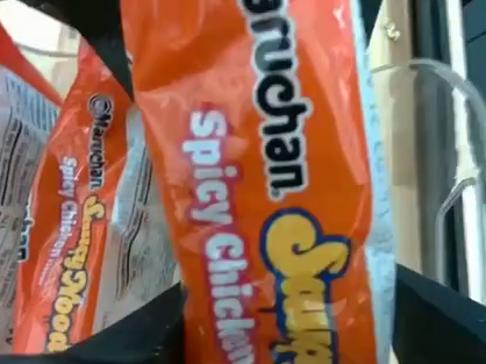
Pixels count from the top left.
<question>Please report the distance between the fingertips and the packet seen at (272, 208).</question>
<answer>4.9 centimeters.</answer>
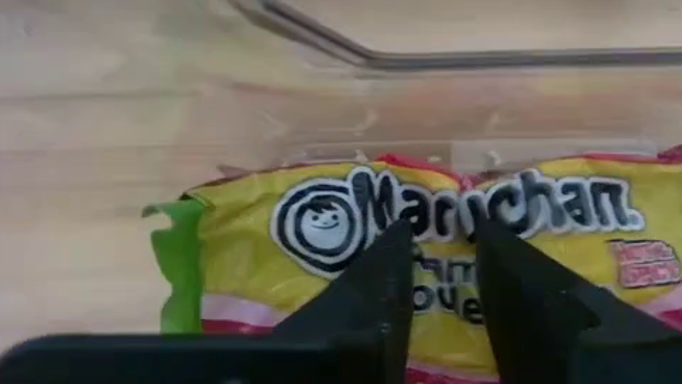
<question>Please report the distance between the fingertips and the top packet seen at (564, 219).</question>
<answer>2.7 centimeters.</answer>
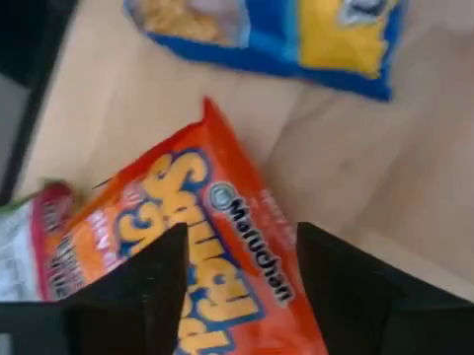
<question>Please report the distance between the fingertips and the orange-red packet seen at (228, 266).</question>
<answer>1.4 centimeters.</answer>
